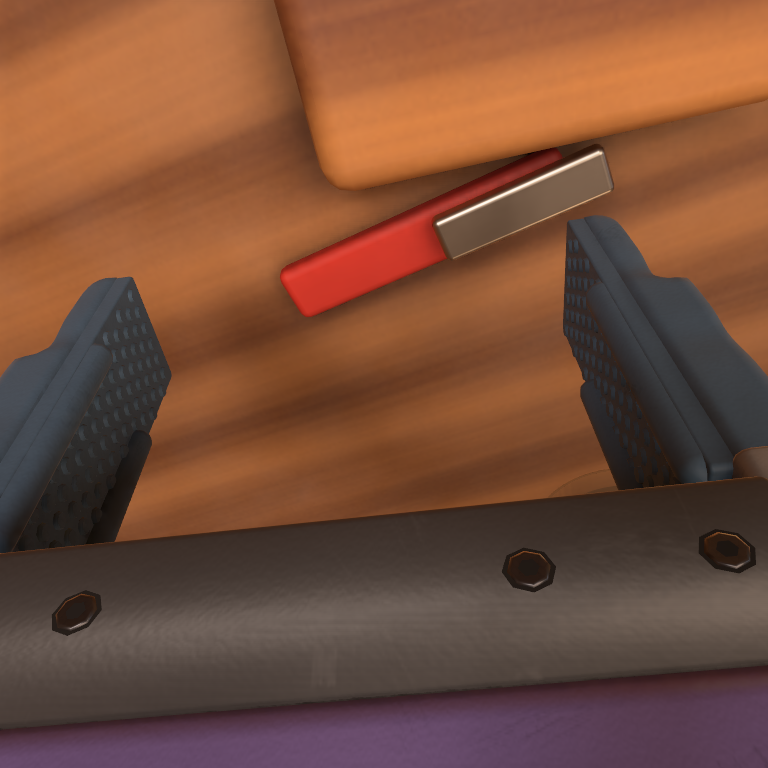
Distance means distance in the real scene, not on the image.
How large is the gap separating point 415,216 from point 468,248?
1.8cm

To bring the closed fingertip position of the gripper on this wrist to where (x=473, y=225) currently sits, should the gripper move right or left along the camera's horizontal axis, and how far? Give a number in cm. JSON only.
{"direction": "right", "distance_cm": 3.2}

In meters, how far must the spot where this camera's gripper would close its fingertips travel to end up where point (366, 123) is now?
0.046

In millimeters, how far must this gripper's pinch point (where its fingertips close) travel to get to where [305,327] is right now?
73

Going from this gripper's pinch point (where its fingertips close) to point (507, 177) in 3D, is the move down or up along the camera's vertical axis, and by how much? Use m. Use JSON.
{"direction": "up", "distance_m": 0.039}

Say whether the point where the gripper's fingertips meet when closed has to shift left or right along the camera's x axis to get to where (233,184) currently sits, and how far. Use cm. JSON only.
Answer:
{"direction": "left", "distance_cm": 3.7}

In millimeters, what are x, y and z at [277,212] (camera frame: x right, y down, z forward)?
(-32, -51, 198)

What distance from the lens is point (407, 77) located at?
15.6 cm

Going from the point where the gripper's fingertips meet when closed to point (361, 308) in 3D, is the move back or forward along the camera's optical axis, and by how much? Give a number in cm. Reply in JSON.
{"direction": "forward", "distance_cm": 6.6}

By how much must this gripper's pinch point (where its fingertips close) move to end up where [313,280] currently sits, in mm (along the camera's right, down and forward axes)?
(-15, -13, 51)

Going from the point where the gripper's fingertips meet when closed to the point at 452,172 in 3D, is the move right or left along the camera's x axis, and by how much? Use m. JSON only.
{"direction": "right", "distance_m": 0.026}

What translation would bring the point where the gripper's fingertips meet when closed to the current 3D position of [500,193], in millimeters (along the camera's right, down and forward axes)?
(39, -34, 30)

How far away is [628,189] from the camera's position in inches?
7.72

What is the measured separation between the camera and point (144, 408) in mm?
145

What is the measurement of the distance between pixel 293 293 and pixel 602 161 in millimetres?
96

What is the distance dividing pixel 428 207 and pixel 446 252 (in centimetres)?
1.4

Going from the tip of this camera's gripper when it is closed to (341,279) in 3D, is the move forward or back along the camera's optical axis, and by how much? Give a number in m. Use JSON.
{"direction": "forward", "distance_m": 0.051}

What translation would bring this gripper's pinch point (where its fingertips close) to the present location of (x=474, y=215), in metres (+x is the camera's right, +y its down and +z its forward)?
(0.032, -0.028, 0.033)

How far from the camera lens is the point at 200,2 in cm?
16.5

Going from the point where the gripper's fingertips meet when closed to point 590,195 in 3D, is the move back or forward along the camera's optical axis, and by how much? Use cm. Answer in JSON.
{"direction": "forward", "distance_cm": 3.0}
